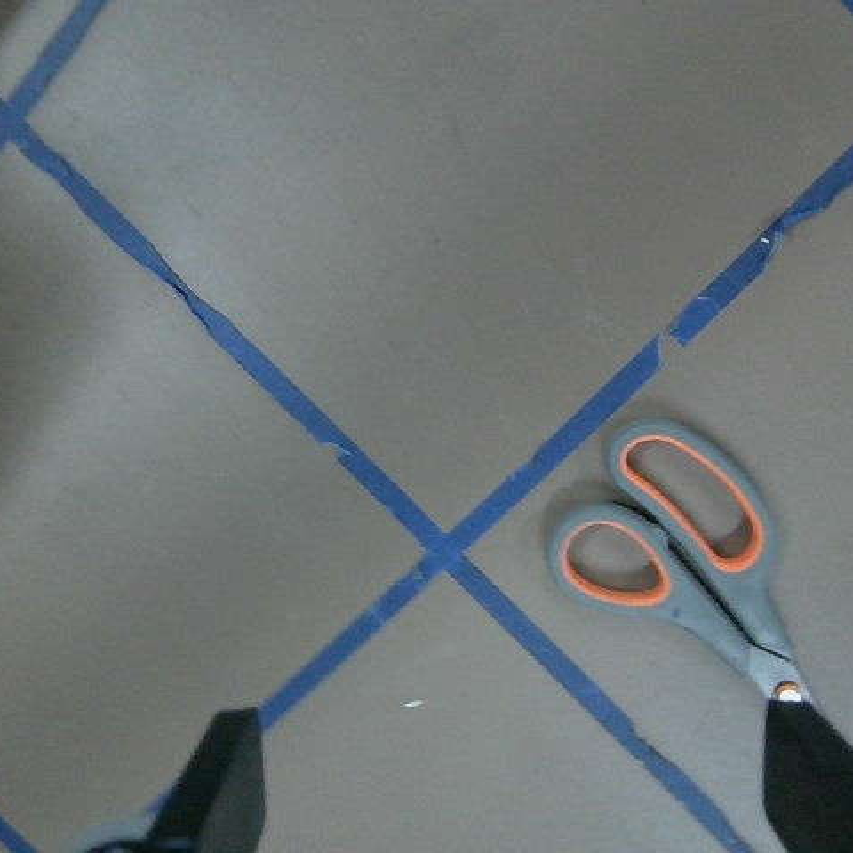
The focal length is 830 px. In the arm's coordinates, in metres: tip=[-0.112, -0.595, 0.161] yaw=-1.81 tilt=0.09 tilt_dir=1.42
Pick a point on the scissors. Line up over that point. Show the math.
Scissors: at (709, 590)
Spot straight below the gripper: (516, 524)
Error right in the image ≈ 0.073 m
Error up in the image ≈ -0.026 m
Image right, in the arm's axes = (cos(yaw), sin(yaw)) = (cos(-1.81), sin(-1.81)) = (-0.237, -0.972)
Image up, in the arm's axes = (-sin(yaw), cos(yaw)) = (0.972, -0.237)
Move = error right · image right + error up · image up = 0.073 · (-0.237, -0.972) + (-0.026) · (0.972, -0.237) = (-0.043, -0.065) m
New position = tip + move = (-0.112, -0.595) + (-0.043, -0.065) = (-0.155, -0.660) m
Length of the move = √((-0.043)² + (-0.065)²) = 0.078 m
Lined up already (within 0.02 m)? 0.078 ≥ 0.02, so no
